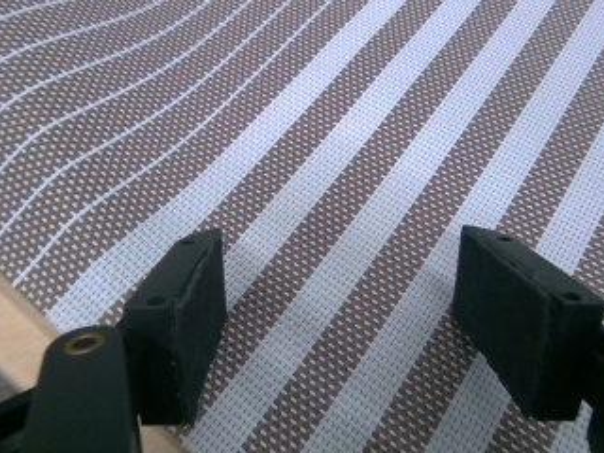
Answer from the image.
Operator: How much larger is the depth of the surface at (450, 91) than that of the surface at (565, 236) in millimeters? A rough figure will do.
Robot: about 26 millimetres
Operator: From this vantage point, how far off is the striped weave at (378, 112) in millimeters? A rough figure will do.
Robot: about 146 millimetres
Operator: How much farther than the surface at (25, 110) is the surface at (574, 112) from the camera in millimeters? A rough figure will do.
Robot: about 22 millimetres
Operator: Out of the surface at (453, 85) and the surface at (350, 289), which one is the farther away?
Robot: the surface at (453, 85)
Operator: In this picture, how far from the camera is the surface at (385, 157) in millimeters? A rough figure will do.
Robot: about 135 millimetres
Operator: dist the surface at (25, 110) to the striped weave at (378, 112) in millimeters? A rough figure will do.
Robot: about 119 millimetres
